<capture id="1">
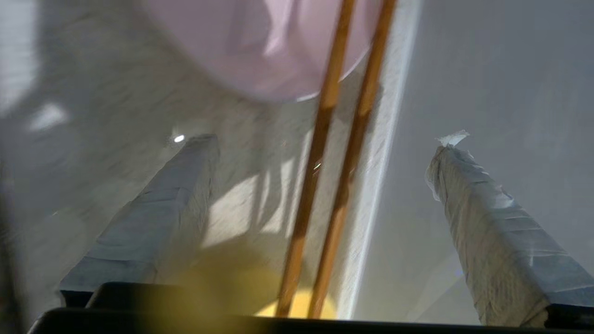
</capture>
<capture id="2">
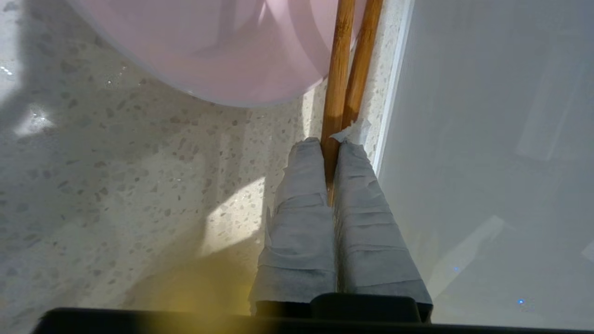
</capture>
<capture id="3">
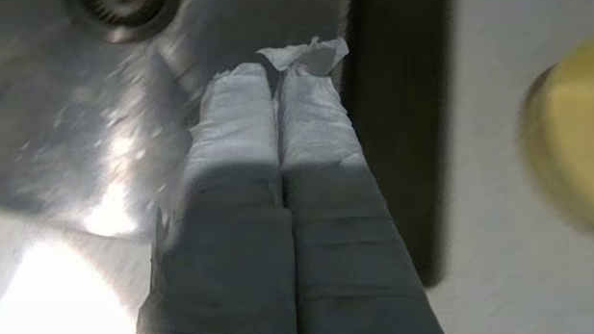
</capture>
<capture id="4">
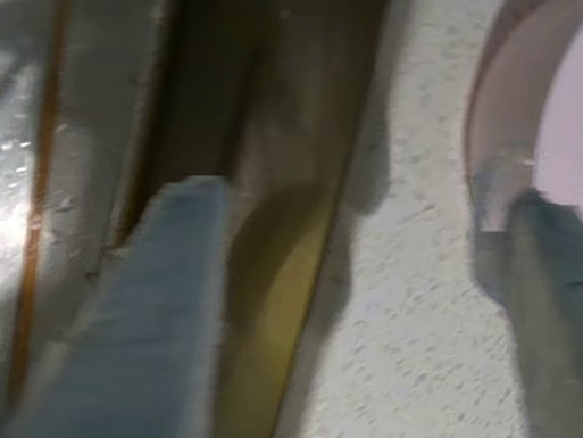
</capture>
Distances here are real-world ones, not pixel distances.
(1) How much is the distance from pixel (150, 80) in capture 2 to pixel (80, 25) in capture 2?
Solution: Estimated: 27 mm.
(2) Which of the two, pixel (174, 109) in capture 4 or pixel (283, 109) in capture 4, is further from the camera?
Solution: My answer is pixel (174, 109) in capture 4.
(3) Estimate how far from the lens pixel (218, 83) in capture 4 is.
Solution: Pixel (218, 83) in capture 4 sits about 340 mm away.
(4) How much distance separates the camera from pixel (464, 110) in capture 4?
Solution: The camera is 257 mm from pixel (464, 110) in capture 4.
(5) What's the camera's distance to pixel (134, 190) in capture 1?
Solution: Somewhere near 134 mm.
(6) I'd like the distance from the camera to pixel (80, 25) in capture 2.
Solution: I'd say 99 mm.
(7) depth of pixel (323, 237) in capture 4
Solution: Approximately 251 mm.
